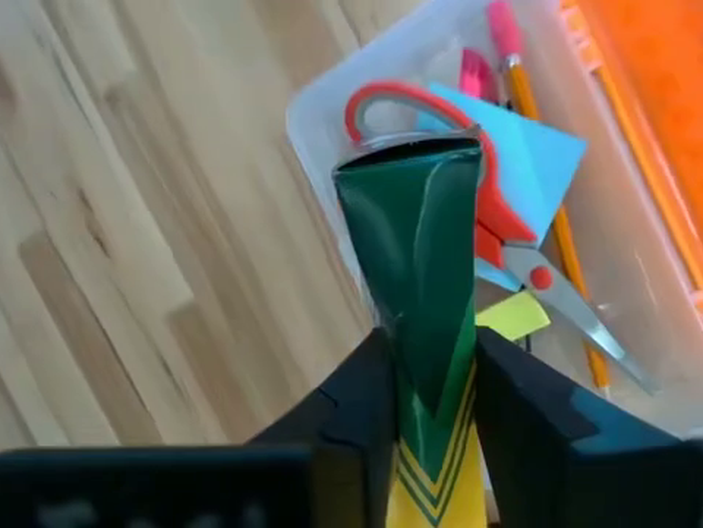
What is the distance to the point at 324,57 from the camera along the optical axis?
0.260 meters

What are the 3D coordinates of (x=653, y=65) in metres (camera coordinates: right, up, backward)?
(0.135, 0.089, -0.200)

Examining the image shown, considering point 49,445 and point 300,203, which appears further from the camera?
point 49,445

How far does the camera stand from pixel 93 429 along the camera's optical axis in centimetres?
38.7

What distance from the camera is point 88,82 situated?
1.064ft

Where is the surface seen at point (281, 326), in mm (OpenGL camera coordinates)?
(-43, -39, -302)

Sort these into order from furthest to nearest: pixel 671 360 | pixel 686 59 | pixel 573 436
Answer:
pixel 671 360 > pixel 686 59 > pixel 573 436

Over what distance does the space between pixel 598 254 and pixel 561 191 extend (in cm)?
4.4

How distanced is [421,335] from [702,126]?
19.8 centimetres

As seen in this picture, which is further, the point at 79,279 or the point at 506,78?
the point at 79,279

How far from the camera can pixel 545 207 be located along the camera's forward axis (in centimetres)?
20.7

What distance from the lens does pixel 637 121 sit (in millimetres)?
207

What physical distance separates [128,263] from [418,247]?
31.0 cm

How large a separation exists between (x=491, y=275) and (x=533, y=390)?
0.509 ft

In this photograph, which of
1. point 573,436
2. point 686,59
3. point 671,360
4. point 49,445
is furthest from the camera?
point 49,445

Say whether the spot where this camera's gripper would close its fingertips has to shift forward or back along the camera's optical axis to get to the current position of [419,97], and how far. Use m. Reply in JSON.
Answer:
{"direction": "forward", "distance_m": 0.097}

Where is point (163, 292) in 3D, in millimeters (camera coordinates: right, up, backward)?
(-126, -19, -334)

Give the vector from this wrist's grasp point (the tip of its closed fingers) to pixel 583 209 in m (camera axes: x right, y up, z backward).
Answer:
(0.093, 0.046, -0.115)

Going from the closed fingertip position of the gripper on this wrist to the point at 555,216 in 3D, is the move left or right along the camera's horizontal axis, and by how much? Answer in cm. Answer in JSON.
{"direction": "right", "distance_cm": 7.8}

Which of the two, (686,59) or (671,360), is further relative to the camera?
(671,360)

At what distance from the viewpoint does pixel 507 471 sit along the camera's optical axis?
0.256ft

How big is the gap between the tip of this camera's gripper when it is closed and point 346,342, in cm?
18.3

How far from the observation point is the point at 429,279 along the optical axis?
7.9 centimetres

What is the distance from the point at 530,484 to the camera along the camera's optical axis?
69 mm

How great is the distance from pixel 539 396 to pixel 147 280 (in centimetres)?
31.6

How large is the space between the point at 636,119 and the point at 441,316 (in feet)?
0.614

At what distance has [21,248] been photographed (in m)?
0.378
